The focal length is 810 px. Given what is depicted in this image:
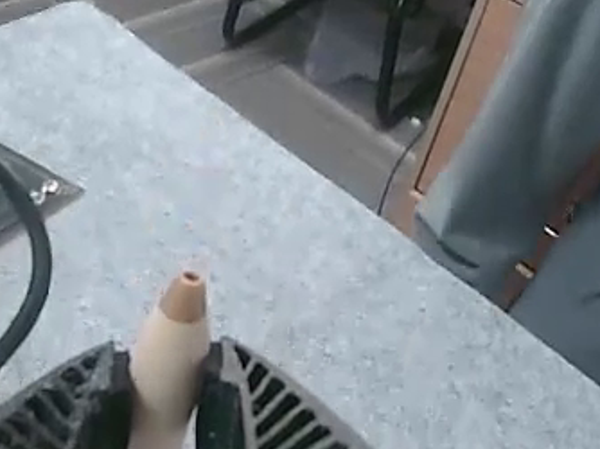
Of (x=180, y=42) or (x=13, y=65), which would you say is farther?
(x=180, y=42)

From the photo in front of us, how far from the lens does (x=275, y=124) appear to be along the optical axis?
174.0 cm

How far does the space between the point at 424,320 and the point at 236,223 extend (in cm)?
13.6

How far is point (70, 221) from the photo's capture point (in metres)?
0.516

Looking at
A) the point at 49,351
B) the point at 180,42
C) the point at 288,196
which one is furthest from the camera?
the point at 180,42

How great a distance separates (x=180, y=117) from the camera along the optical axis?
2.001ft

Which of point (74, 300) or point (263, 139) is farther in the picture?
point (263, 139)

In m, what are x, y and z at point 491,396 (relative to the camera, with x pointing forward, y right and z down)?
(0.488, 0.110, 0.099)

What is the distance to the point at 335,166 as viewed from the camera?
5.510ft

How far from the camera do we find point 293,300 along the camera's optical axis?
507 millimetres

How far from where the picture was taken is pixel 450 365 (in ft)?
1.630

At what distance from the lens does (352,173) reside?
167.6 cm

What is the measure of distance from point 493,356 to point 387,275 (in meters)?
0.081

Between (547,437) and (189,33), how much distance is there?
160.9 centimetres

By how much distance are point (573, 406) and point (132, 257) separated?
0.908ft

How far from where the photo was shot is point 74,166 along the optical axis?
553mm

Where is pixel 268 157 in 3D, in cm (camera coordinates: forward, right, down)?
(59.7, -2.3, -4.9)

